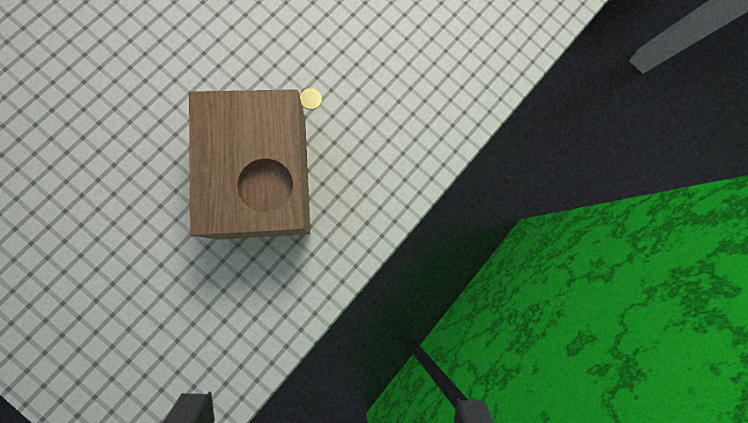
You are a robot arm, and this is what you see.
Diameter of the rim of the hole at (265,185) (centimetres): 4.6 cm
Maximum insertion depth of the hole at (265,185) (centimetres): 1.4 cm
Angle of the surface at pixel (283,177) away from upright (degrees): 90°
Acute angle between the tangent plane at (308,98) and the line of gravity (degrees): 90°
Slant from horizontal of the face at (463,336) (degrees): 90°
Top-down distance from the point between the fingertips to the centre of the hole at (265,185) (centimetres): 12.8 cm
